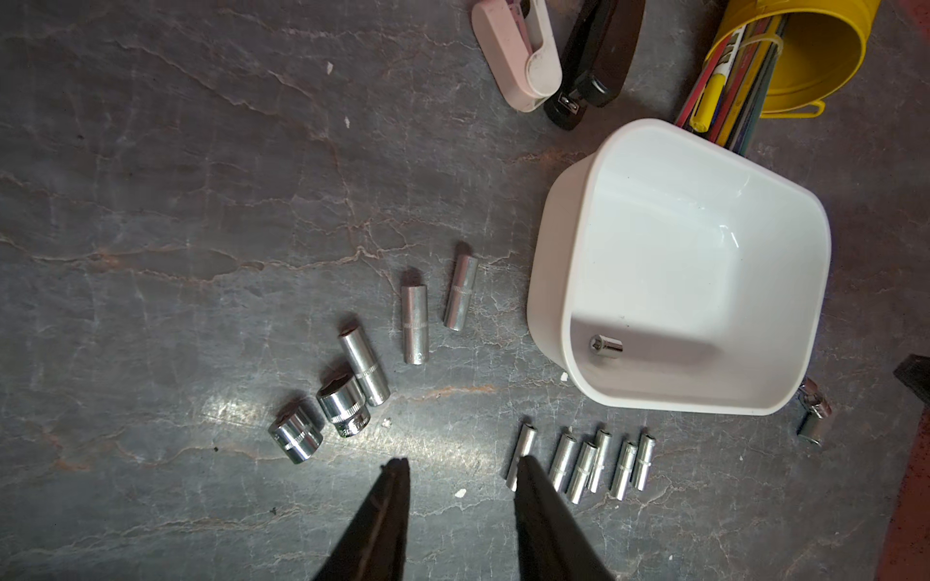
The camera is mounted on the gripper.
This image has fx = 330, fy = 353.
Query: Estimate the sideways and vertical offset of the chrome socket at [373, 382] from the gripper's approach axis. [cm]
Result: Move the gripper 5.6 cm to the left and 5.4 cm down.
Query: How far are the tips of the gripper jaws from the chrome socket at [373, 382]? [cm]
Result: The gap is 12.4 cm.
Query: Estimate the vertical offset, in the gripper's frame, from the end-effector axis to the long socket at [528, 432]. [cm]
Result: For the arm to point straight at the long socket at [528, 432], its up/down shift in the gripper's own frame is 11.9 cm down.
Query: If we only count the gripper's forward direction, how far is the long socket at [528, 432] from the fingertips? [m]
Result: Estimated 0.115 m.
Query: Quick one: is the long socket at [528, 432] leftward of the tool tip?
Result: no
